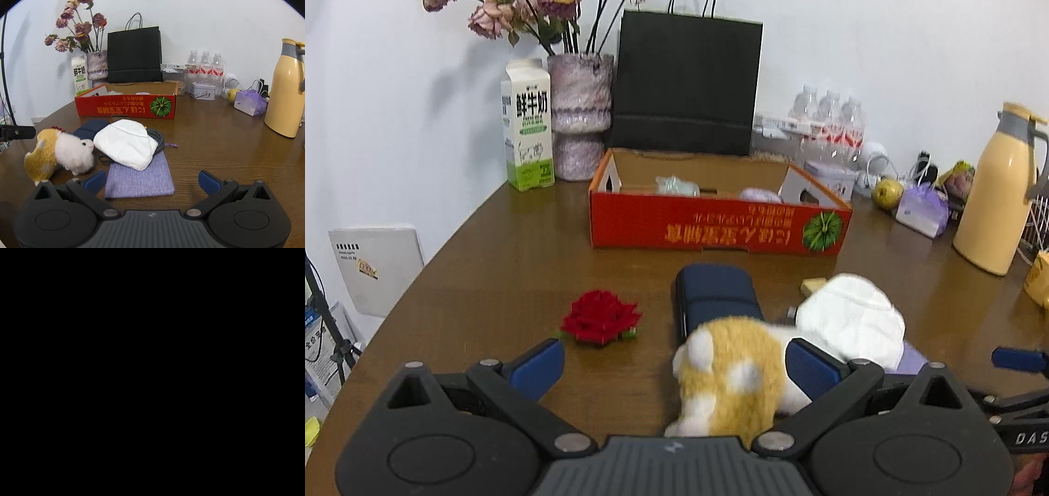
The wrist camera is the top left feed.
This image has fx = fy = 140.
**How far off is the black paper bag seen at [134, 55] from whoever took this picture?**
54.7 centimetres

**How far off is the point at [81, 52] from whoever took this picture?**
65.3 centimetres

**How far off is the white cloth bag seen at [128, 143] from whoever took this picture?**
23.2 centimetres

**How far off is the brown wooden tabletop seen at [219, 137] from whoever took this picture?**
30.6 centimetres

